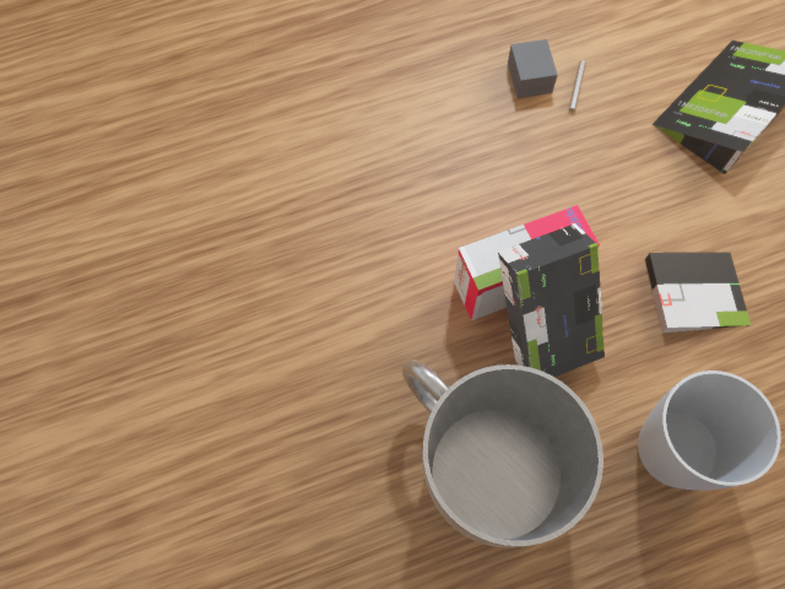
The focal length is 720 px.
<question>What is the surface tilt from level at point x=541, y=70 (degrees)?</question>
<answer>2</answer>
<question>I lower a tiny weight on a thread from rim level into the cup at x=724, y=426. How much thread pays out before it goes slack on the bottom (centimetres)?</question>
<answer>6.9</answer>
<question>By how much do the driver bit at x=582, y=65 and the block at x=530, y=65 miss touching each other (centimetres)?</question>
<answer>1.5</answer>
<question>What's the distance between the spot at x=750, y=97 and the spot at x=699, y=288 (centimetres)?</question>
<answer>16.2</answer>
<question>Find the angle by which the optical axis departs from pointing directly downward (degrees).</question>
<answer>22</answer>
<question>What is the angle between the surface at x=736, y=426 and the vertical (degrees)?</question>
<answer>6</answer>
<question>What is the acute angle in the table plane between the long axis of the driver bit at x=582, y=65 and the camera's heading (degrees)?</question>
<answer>19</answer>
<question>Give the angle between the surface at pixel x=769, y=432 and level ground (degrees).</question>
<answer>89</answer>
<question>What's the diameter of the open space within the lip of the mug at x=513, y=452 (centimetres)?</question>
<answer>9.1</answer>
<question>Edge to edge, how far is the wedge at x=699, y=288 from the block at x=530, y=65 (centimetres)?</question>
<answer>15.7</answer>
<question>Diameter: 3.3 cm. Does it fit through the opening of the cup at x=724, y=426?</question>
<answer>yep</answer>
